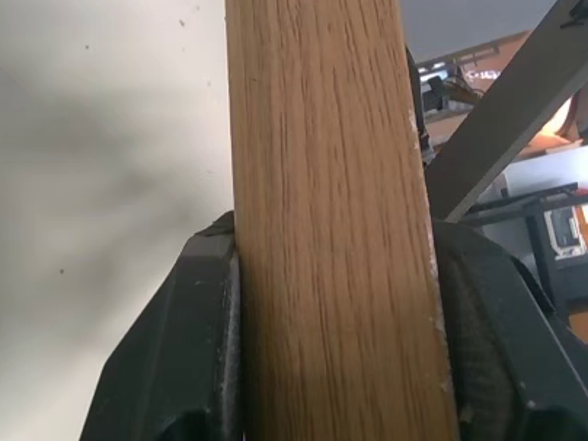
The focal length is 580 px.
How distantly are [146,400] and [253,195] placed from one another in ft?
0.104

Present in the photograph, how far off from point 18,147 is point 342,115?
0.186 m

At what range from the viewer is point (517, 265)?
7.6 cm

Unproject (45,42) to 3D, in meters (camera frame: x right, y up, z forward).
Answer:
(-0.115, 0.082, 0.256)

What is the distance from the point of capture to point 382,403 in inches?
2.76

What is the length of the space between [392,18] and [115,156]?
0.754 feet

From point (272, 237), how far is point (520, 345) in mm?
33

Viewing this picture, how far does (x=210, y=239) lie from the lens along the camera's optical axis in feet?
0.295

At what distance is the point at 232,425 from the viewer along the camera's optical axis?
0.215ft

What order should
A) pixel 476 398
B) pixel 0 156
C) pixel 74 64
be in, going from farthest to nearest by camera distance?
pixel 74 64
pixel 0 156
pixel 476 398

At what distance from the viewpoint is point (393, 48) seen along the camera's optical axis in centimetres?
8.6

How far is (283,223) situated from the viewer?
77mm

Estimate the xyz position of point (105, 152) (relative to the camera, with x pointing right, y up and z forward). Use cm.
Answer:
(-9.4, 3.4, 28.3)

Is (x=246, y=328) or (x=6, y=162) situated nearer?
(x=246, y=328)

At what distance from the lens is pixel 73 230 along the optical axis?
0.812ft

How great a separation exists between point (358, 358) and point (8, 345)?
17.0 cm

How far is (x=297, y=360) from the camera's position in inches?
2.87

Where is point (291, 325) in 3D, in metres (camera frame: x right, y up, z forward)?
(0.000, -0.013, 0.074)

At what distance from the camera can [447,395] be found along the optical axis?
0.228 ft

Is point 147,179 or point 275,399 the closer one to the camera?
point 275,399

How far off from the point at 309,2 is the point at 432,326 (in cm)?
5.2

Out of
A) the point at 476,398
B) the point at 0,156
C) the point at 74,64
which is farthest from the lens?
the point at 74,64
